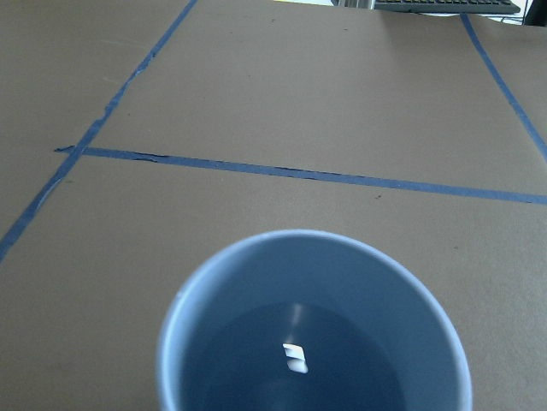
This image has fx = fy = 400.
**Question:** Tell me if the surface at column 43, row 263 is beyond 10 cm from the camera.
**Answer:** yes

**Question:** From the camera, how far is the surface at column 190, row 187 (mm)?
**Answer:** around 297 mm

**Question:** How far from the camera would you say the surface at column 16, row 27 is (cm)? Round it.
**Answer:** around 48 cm

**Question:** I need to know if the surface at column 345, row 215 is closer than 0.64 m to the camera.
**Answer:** yes

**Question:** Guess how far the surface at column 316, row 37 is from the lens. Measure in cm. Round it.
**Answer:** around 51 cm

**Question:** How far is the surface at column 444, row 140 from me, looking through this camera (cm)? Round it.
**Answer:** around 36 cm

